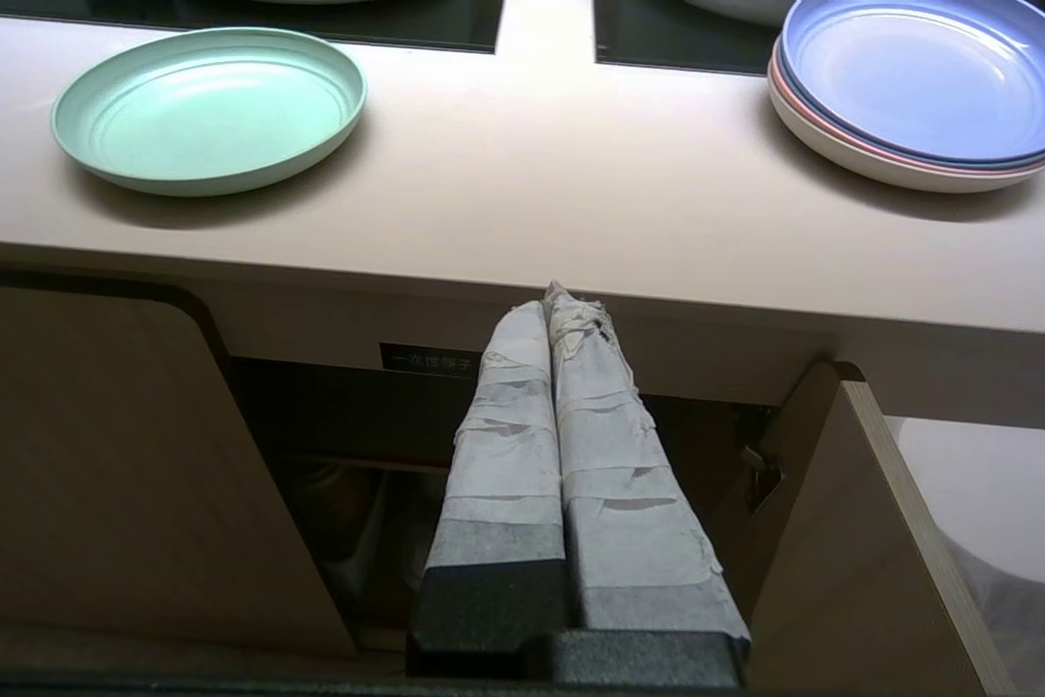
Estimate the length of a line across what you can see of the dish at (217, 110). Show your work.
Actual size ≈ 19.2 cm
Endpoints: (54, 136), (367, 88)
Apparent size = sqrt((367 - 54)^2 + (136 - 88)^2) = 317 px
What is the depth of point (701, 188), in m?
0.41
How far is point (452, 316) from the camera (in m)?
0.37
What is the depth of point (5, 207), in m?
0.36
